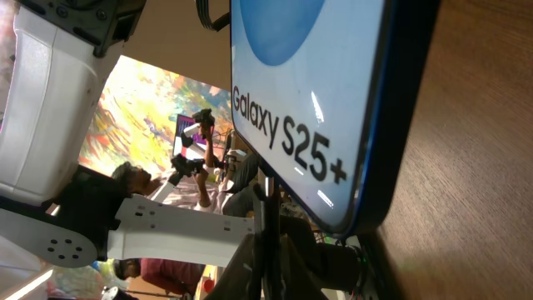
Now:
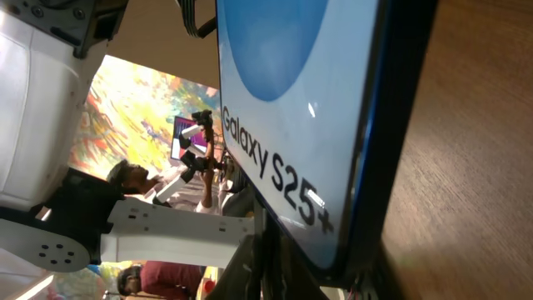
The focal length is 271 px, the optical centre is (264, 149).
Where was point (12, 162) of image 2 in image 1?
[26, 159]
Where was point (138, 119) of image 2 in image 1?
[141, 116]
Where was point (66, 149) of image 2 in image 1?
[77, 146]
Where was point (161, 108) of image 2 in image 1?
[165, 106]
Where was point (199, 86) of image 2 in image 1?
[202, 85]
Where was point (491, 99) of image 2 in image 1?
[498, 107]
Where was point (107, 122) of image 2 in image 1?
[110, 119]
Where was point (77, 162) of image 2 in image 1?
[80, 157]
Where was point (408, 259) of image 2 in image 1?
[410, 264]
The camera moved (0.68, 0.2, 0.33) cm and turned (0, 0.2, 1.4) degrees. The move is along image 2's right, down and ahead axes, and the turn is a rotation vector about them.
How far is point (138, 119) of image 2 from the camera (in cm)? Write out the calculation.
In image 1: (141, 116)
Lens distortion: small
With the camera's turn undone = (141, 116) rotated by (0, -0.2, -1.4) degrees = (139, 119)
Disparity in x = 139 - 138 = 1 px, too small to triangulate
Depth ~ 248.7 cm
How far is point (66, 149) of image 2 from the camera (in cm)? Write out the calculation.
In image 1: (77, 146)
Lens distortion: small
With the camera's turn undone = (77, 146) rotated by (0, -0.2, -1.4) degrees = (76, 151)
Disparity in x = 76 - 66 = 10 px
Pixels from centre = 76 - 264 = -188 px
Depth = (focal length * move right - pixels from centre * move ahead) / disparity = (271 * 0.68 - (-188) * 0.33) / 10 = (184.28 - (-62.04)) / 10 = 246.32 / 10 = 24.6 cm
